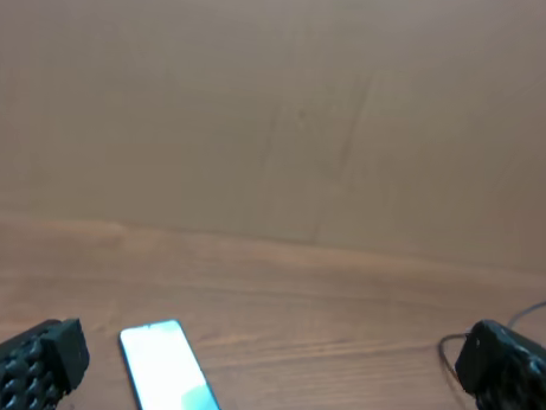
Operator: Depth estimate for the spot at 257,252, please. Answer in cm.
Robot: Its depth is about 69.4 centimeters.
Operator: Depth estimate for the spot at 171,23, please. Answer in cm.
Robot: Its depth is about 56.1 centimeters.
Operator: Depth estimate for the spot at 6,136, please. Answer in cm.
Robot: Its depth is about 57.9 centimeters.
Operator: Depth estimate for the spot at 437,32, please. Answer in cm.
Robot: Its depth is about 64.6 centimeters.
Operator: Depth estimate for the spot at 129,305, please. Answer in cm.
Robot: Its depth is about 50.2 centimeters.
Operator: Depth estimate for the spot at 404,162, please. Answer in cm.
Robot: Its depth is about 74.1 centimeters.
